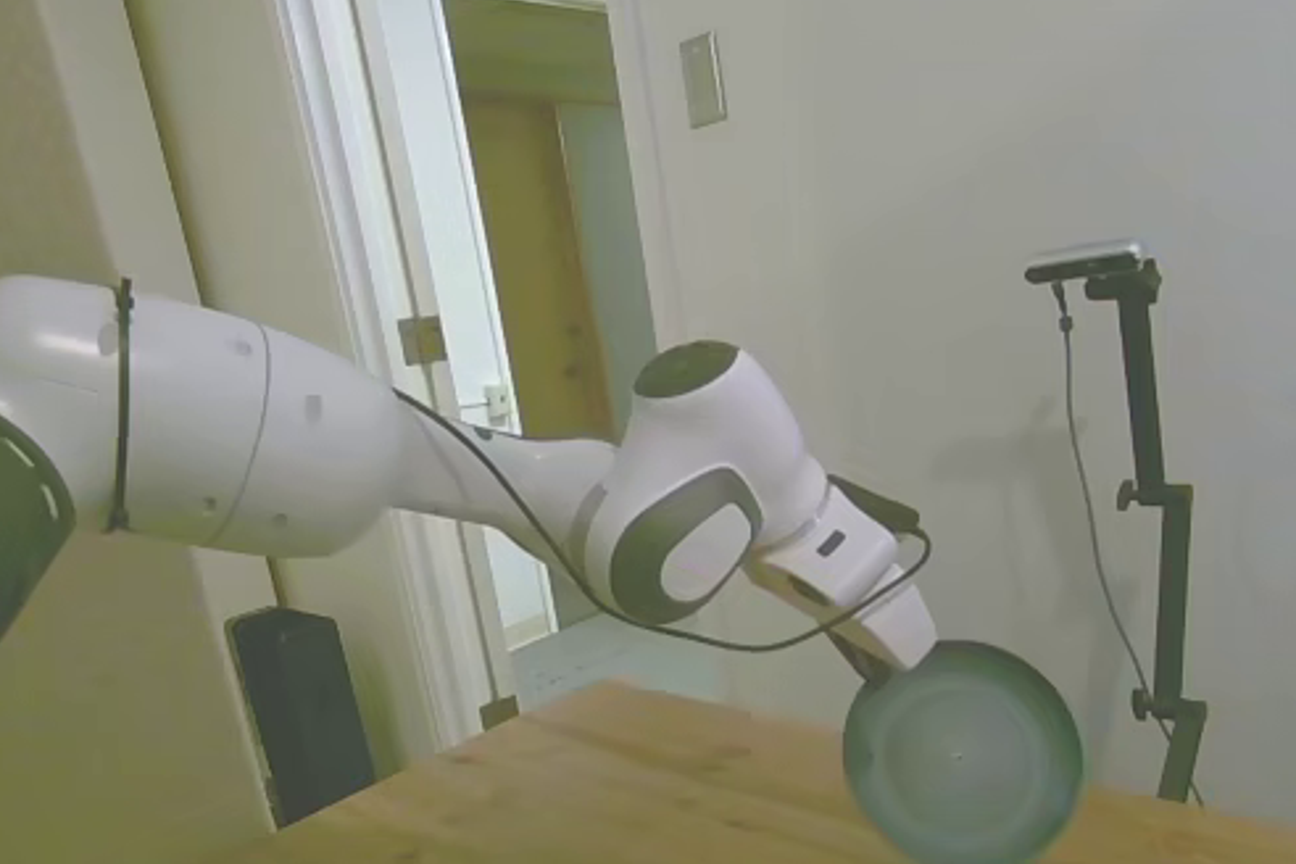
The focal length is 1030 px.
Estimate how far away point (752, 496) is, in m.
0.648
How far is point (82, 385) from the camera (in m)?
0.409
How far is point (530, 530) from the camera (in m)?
0.690
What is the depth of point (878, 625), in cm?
69.1
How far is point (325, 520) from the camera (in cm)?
48.5
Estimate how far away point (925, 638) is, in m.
0.717
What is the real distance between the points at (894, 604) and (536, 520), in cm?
24.5
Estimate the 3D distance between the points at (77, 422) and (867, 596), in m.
0.453
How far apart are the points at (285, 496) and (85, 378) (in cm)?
9.0
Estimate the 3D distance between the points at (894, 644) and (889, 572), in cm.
4.9
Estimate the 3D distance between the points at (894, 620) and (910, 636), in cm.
2.0
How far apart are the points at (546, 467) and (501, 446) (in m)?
0.034
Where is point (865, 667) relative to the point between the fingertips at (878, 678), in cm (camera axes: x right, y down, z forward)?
-1.5, -1.3, -3.7
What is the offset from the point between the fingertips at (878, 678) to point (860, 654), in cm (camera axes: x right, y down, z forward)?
-2.1, -2.4, -5.2
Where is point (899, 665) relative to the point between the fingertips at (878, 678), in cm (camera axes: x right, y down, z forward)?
-0.4, -2.6, -14.9
